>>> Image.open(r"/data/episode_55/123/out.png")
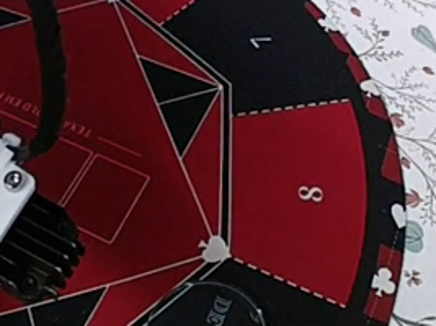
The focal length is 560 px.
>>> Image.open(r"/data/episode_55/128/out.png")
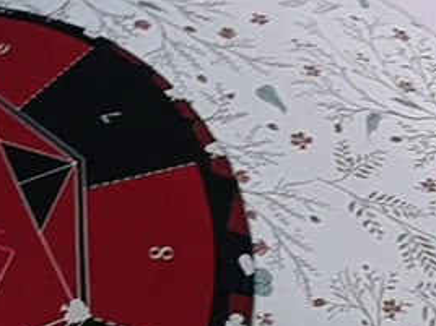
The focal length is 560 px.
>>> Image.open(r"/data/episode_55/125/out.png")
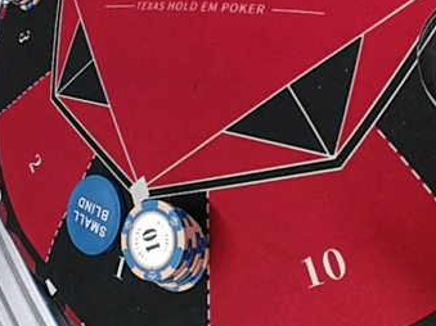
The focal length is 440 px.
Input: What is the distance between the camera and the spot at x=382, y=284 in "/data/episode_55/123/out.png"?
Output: 28.9 centimeters
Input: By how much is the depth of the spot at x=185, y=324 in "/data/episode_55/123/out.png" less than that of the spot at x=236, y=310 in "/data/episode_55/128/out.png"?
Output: 5.7 centimeters
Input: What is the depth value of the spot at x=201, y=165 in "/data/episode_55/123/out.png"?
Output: 31.8 centimeters
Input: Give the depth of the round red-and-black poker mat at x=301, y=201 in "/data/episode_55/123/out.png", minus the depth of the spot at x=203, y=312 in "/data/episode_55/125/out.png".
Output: 10.1 centimeters
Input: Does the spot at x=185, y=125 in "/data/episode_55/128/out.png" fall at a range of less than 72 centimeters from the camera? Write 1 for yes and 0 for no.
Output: 1
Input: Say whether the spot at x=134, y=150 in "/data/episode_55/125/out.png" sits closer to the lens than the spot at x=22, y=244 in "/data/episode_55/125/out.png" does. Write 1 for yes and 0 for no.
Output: 1
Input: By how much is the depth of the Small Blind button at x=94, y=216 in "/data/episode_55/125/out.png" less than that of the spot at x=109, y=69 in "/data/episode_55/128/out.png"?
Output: 17.5 centimeters
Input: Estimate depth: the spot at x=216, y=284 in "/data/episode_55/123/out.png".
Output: 27.8 centimeters
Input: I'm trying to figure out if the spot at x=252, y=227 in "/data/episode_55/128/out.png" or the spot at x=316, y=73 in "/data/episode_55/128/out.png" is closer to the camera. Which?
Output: the spot at x=252, y=227 in "/data/episode_55/128/out.png"
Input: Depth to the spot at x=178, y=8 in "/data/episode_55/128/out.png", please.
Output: 48.9 centimeters
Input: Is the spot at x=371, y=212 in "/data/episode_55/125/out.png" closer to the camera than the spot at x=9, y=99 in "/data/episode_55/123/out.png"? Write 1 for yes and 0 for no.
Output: 1
